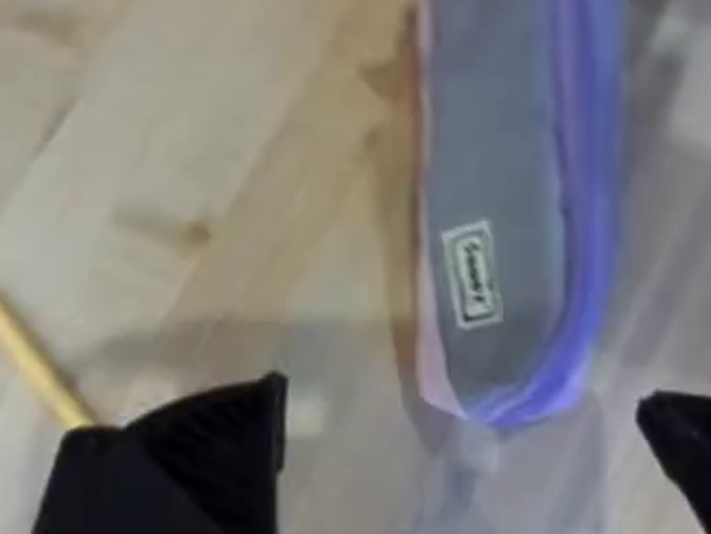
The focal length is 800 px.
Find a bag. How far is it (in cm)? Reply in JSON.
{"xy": [523, 5], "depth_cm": 30.4}
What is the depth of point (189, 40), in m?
0.37
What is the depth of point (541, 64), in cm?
29.5
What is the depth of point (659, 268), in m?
0.36
